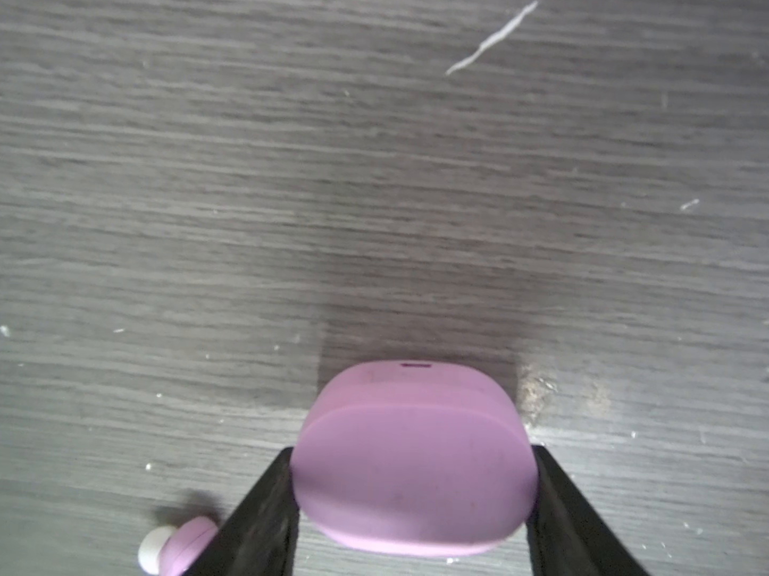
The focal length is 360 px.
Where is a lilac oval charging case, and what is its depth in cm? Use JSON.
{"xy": [416, 473], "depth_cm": 8.0}
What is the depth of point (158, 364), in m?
0.109
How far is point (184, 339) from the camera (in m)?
0.106
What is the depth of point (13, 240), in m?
0.101
